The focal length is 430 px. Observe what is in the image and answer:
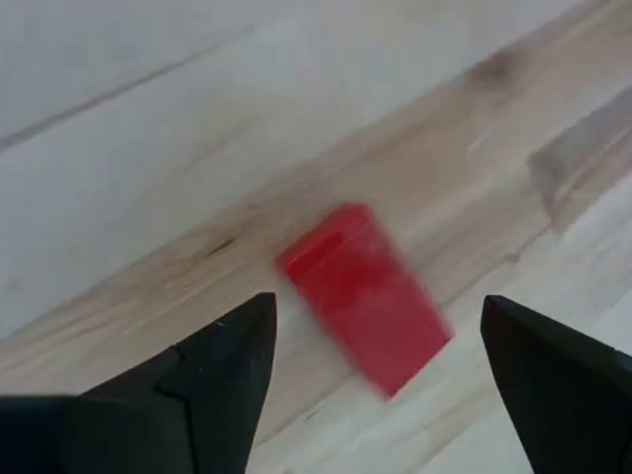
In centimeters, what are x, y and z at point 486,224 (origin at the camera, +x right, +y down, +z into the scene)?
(6.9, -0.5, 17.0)

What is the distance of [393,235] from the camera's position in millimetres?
159

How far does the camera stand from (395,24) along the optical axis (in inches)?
5.90

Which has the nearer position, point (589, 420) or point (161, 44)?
point (589, 420)

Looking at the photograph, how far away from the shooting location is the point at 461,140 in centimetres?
16.3

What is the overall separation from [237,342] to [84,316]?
7.7 centimetres

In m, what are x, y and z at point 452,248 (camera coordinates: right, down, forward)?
(0.054, 0.004, 0.167)

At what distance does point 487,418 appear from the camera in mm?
181

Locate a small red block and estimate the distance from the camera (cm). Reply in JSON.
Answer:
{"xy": [364, 296], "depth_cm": 14.7}

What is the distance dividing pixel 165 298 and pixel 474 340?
12.2 cm

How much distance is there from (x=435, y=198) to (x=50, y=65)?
13.0 cm

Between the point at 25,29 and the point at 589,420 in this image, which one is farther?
the point at 25,29

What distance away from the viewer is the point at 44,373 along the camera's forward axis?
13.1 centimetres

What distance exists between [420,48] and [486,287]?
3.85 inches

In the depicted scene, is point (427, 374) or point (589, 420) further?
point (427, 374)

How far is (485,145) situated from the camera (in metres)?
0.166

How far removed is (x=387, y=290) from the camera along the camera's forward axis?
149 millimetres

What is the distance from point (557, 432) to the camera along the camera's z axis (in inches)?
2.87
